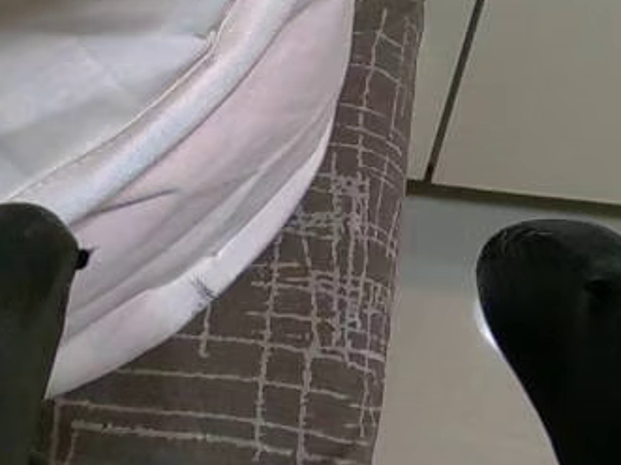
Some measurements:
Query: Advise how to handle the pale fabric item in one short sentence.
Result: Grip it gently by an edge and lift slowly so the fabric doesn't snag or tear.
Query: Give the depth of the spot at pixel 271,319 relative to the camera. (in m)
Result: 0.345
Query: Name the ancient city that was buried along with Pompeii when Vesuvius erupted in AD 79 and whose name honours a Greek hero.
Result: Herculaneum
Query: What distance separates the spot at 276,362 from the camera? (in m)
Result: 0.337
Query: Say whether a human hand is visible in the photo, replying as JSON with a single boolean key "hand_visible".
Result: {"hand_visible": false}
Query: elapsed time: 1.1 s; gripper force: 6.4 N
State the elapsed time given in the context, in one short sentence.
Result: The elapsed time is 1.1 s.
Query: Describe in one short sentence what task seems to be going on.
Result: The gripper seems to be getting ready to pick up or move a whitish fabric item lying on a brown patterned surface.
